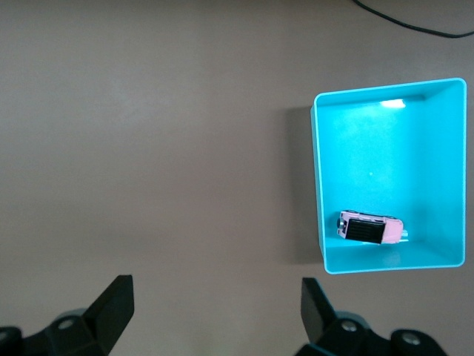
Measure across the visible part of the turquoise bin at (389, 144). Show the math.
Real size ~ 32.2 cm
Edge pixels: (387, 86), (398, 269)
Size in pixels = sqrt((398 - 387)**2 + (269 - 86)**2) = 183 px
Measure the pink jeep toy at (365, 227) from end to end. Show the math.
Real size ~ 12.4 cm
Edge pixels: (337, 223), (402, 233)
Size in pixels = sqrt((402 - 337)**2 + (233 - 223)**2) = 66 px
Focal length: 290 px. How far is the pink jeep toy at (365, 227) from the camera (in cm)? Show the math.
Distance = focal length * real size / size in pixels = 290 * 12.4 / 66 = 54.5 cm
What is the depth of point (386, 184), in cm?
58.2
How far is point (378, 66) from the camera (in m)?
0.553
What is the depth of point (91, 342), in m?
0.097
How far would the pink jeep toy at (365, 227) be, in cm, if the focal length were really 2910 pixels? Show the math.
Distance = focal length * real size / size in pixels = 2910 * 12.4 / 66 = 546.7 cm
